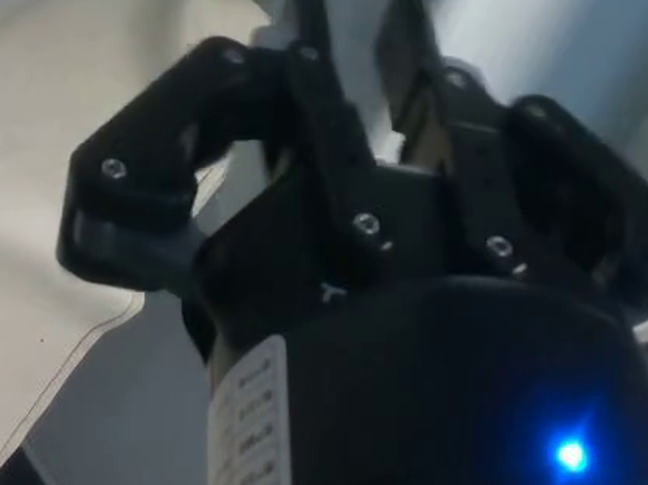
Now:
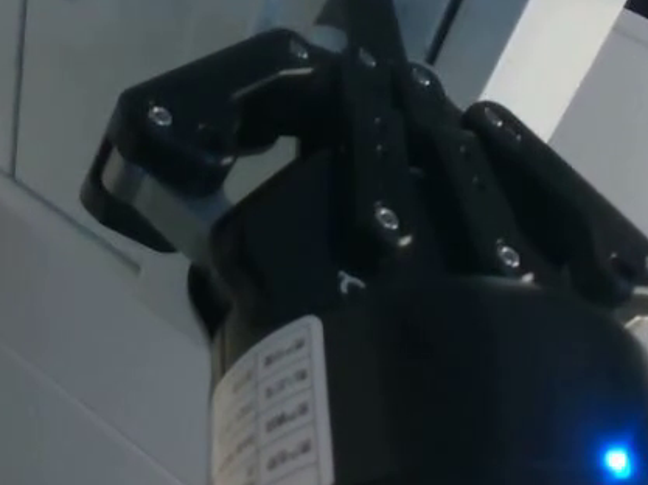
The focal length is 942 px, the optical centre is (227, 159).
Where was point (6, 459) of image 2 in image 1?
[198, 425]
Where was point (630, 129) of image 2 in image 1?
out of view
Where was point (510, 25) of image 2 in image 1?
out of view
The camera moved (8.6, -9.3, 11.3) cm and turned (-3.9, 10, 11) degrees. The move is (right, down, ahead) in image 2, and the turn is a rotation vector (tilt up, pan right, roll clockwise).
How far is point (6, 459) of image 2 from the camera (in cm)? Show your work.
Match in image 1: (198, 425)
Lens distortion: small
Without the rotation = (198, 425) rotated by (3.9, -10, -11) degrees = (79, 377)
Parallax in y = 377 - 459 = -82 px
Pixels from centre = 377 - 159 = 218 px
Depth = (focal length * move down - pixels from centre * move ahead) / parallax = (942 * (-9.3) - 218 * 11.3) / (-82) = (-8760.6 - 2463.4) / (-82) = -11224 / (-82) = 136.9 cm
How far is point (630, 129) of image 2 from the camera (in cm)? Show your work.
Match in image 1: out of view, so can't triangulate
Depth by eye ≈ 111.6 cm
